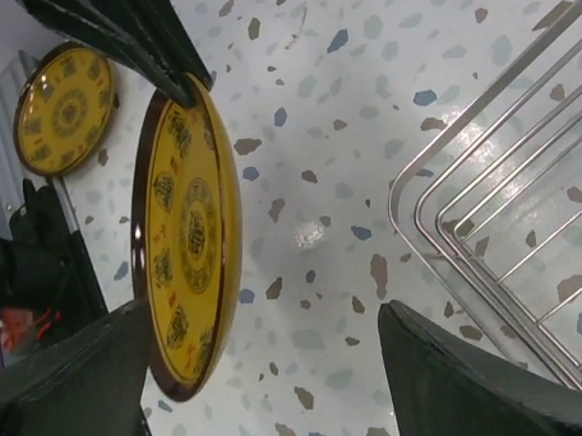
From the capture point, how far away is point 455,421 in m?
0.088

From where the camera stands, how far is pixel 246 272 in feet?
1.300

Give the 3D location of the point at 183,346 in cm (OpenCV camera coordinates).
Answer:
(-5.1, 6.1, 23.4)

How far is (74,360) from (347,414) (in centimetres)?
27.7

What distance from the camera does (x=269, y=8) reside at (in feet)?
1.455

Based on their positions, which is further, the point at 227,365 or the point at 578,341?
the point at 227,365

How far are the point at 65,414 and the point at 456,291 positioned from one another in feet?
0.921

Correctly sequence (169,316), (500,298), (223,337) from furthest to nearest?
(500,298)
(169,316)
(223,337)

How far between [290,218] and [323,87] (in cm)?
10.7

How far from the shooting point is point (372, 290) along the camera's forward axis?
34.8cm

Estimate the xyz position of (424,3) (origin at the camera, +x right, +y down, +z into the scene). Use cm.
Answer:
(9.6, -15.6, 37.8)

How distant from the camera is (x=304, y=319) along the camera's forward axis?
366 millimetres

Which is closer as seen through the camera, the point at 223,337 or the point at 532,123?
the point at 223,337

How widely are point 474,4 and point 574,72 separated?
0.085 m

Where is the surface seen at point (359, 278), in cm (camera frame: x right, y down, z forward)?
(4.8, 4.3, 35.4)

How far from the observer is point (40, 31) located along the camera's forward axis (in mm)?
593

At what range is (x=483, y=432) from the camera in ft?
0.251

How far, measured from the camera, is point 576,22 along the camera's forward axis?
32.9 cm

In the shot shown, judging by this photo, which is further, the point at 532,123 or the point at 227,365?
the point at 227,365

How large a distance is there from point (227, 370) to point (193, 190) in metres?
0.195

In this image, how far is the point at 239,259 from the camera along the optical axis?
17.4cm

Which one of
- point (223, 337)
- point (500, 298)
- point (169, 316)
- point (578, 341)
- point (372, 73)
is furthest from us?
point (372, 73)

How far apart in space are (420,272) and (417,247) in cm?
1.6
